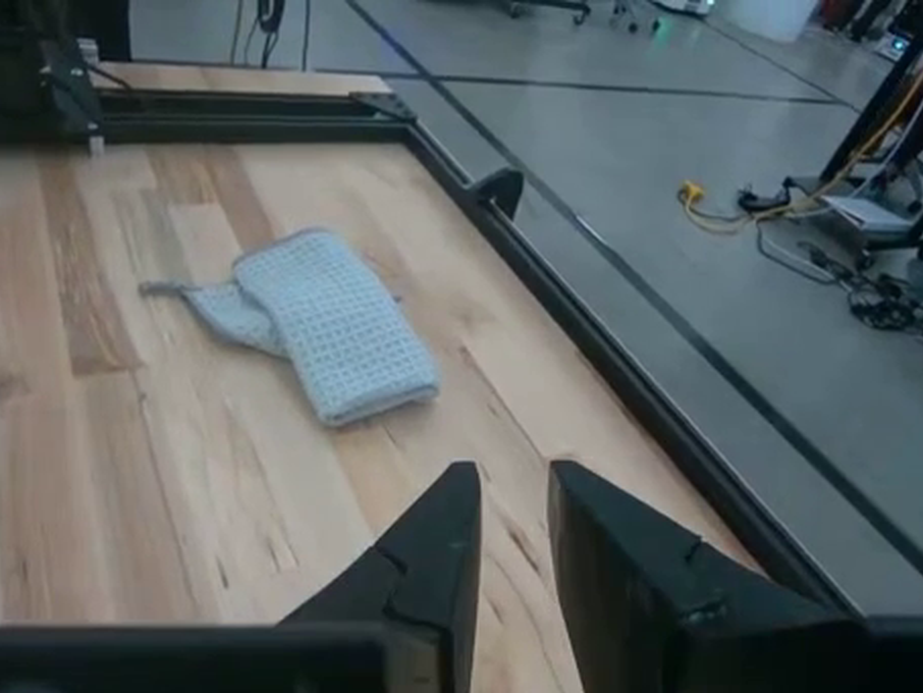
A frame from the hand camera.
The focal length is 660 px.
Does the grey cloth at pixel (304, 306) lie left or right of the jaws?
left

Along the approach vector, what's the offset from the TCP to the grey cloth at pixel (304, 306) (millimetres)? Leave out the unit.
338

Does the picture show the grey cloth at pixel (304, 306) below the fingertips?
no

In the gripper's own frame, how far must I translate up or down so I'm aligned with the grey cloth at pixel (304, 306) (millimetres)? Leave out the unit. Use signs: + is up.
-61

